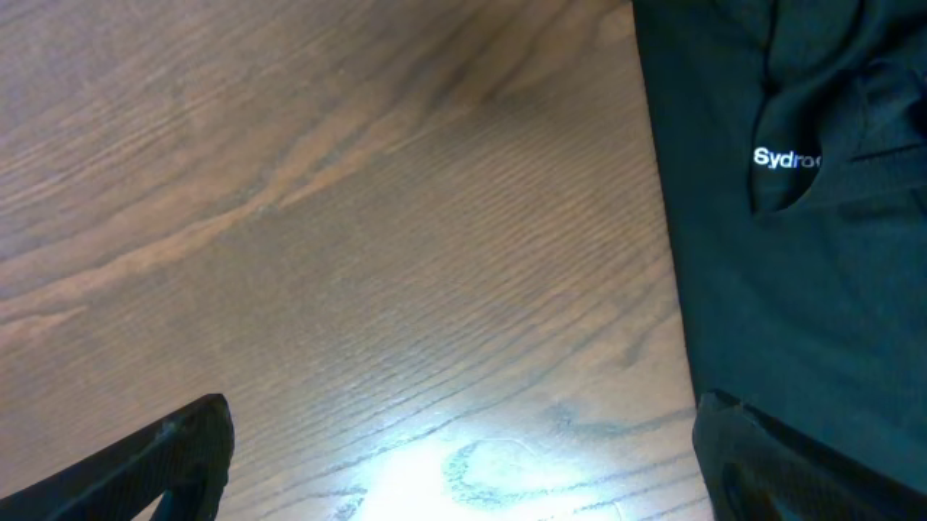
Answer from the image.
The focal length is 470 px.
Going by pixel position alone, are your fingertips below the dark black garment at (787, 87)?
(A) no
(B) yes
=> B
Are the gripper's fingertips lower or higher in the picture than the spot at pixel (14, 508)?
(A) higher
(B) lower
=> A
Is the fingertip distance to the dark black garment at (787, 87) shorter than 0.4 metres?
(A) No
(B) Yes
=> B
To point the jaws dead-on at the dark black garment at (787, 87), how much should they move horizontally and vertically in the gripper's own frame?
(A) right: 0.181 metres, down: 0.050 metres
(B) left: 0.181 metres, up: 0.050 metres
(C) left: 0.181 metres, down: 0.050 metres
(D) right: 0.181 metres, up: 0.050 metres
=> D
